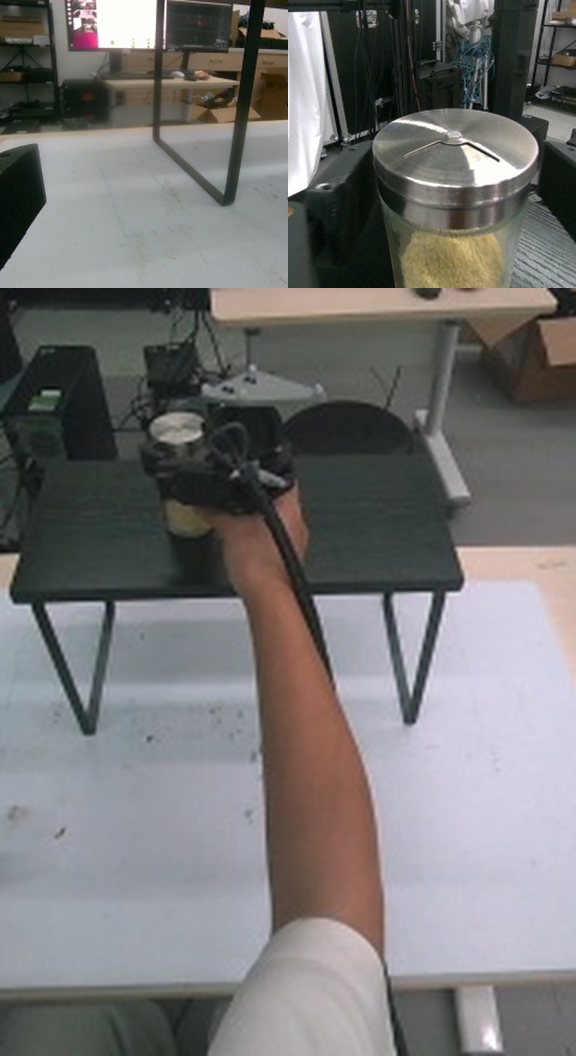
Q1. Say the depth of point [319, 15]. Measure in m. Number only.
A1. 1.50

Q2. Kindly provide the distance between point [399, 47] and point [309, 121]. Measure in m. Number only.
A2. 0.79

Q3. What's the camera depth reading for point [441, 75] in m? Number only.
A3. 1.85

